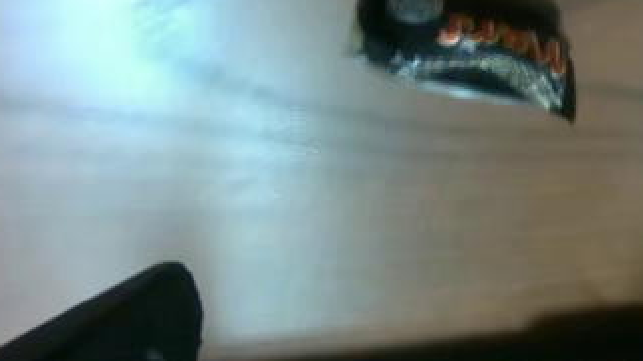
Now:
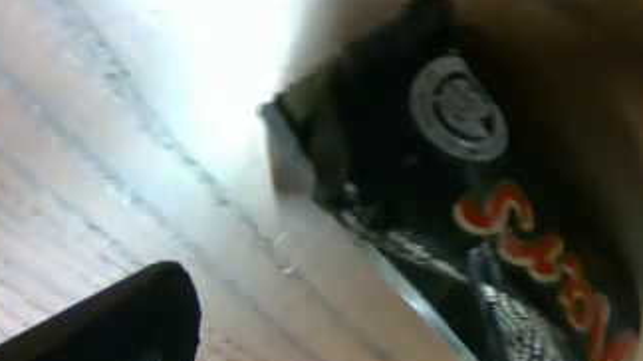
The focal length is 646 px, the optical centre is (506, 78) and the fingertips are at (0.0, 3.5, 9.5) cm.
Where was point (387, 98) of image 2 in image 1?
[382, 16]
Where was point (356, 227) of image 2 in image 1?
[408, 71]
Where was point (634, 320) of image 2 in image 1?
[552, 32]
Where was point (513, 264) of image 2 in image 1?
[476, 44]
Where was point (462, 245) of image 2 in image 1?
[452, 50]
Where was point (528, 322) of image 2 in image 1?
[507, 63]
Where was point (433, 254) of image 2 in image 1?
[445, 61]
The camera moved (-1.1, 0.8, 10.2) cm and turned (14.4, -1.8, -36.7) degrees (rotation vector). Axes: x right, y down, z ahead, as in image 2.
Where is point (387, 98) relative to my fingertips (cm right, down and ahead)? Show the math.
In image 1: (382, 16)
Lens distortion: small
With the camera's turn undone = (382, 16) rotated by (-14.4, 1.8, 36.7) degrees = (413, 113)
Shift in x = 413 - 387 = 26 px
Pixels from centre = 413 - 506 = -93 px
Depth = (focal length · move right - pixels from centre · move ahead) / shift = (646 · (-1.1) - (-93) · 10.2) / 26 = (-710.6 - (-948.6)) / 26 = 238 / 26 = 9.2 cm
Right of the camera = (x - centre x) · depth / focal length = (387 - 506) · 9.2 / 646 = -1.7 cm
Down from the camera = (y - centre y) · depth / focal length = (98 - 78) · 9.2 / 646 = 0.3 cm
Offset = (right, down, depth) - fingertips = (-1.7, 0.3, 9.2) - (0.0, 3.5, 9.5) = (-1.7, -3.2, -0.3) cm
If I closed now, would that point be between the fingertips? no
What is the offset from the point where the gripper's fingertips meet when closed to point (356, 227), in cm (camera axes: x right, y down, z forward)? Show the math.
In image 1: (408, 71)
Lens distortion: small
With the camera's turn undone = (408, 71) rotated by (-14.4, 1.8, 36.7) degrees = (399, 172)
Shift in y = 172 - 227 = -55 px
Pixels from centre = 172 - 78 = 94 px
Depth = (focal length · move down - pixels from centre · move ahead) / shift = (646 · 0.8 - 94 · 10.2) / (-55) = (516.8 - 958.8) / (-55) = -442 / (-55) = 8.0 cm
Right of the camera = (x - centre x) · depth / focal length = (356 - 506) · 8.0 / 646 = -1.9 cm
Down from the camera = (y - centre y) · depth / focal length = (227 - 78) · 8.0 / 646 = 1.8 cm
Offset = (right, down, depth) - fingertips = (-1.9, 1.8, 8.0) - (0.0, 3.5, 9.5) = (-1.9, -1.7, -1.5) cm
If I closed now, would that point be between the fingertips? no
